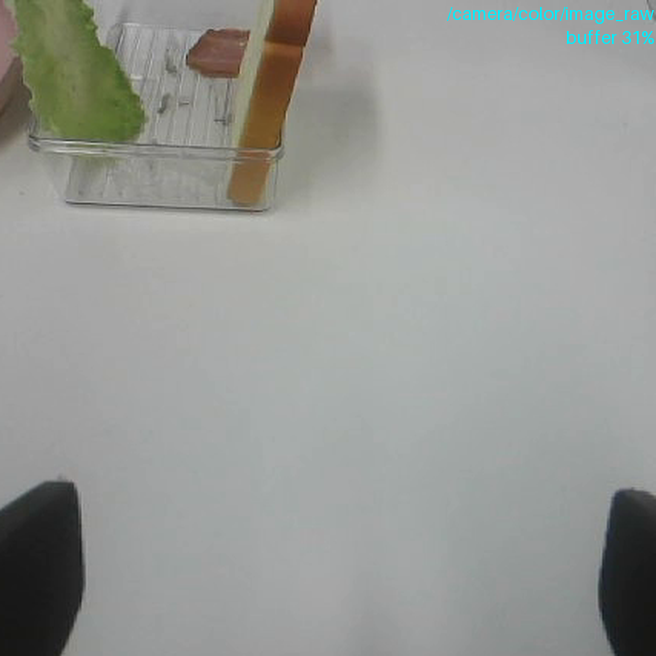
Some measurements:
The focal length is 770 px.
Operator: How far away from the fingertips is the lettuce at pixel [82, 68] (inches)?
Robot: 16.5
